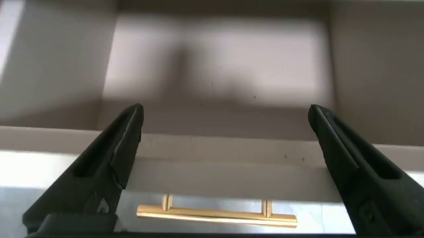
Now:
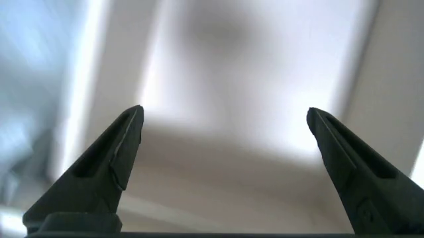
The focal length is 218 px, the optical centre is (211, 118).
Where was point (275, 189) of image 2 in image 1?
out of view
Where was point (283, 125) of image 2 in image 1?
out of view
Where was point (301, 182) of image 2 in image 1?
out of view
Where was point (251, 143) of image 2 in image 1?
out of view
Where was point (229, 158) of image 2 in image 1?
out of view
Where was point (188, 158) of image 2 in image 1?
out of view
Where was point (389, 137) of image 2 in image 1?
out of view
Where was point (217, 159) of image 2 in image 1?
out of view
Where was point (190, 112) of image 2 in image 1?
out of view
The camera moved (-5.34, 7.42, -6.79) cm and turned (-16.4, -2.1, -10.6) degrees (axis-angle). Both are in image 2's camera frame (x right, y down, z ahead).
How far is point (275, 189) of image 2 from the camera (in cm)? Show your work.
Match in image 1: out of view, so can't triangulate
Depth ~ 36.3 cm
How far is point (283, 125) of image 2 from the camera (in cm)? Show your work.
Match in image 1: out of view, so can't triangulate
Depth ~ 35.2 cm
